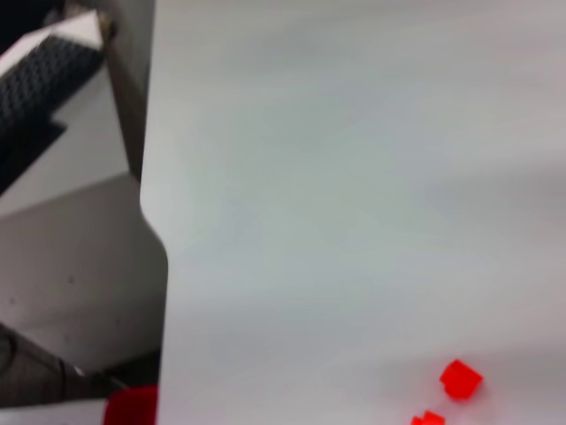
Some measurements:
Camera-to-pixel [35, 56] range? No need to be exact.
78 cm
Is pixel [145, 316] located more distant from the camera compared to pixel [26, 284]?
yep
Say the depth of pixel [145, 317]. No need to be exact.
98 cm
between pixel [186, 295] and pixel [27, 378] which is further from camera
pixel [27, 378]
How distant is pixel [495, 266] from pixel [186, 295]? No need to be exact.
18 cm
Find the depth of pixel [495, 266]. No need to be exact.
30 cm
